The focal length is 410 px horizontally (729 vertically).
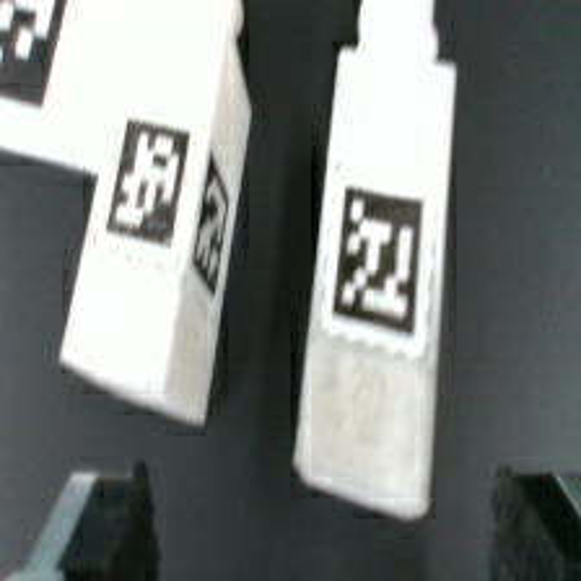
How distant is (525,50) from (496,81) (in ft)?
0.039

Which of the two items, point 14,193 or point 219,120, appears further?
point 14,193

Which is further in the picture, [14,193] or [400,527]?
[14,193]

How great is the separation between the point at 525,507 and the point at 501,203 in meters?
0.074

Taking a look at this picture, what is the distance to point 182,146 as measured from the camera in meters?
0.115

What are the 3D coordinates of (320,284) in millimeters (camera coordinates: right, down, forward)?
(6, 0, 103)

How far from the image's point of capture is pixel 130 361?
0.345 feet

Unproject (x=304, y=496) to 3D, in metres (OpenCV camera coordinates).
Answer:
(0.003, 0.036, 0.125)

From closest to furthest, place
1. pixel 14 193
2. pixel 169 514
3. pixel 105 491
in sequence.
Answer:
pixel 105 491
pixel 169 514
pixel 14 193

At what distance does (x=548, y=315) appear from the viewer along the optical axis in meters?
0.125

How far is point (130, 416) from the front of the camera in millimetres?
135

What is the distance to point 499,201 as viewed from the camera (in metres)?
0.132

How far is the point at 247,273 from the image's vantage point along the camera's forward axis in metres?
0.138

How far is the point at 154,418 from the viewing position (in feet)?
0.440

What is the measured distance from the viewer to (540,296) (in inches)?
4.96

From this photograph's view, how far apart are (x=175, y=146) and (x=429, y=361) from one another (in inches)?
2.95

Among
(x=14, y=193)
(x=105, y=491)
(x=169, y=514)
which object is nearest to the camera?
(x=105, y=491)

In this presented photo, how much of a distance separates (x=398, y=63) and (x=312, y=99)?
0.042 metres

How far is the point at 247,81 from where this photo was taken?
15.1 centimetres

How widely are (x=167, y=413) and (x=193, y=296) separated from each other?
31mm

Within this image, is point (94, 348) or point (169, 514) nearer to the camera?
point (94, 348)

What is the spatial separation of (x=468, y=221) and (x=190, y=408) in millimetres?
93

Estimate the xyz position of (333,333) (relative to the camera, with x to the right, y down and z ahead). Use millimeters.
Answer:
(9, 7, 100)
